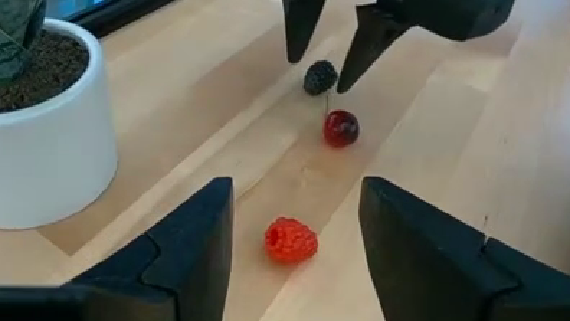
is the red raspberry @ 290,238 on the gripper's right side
yes
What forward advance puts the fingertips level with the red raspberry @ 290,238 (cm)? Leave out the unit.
10.0
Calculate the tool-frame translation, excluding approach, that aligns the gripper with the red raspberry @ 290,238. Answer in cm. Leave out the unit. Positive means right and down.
(1.1, 7.8)
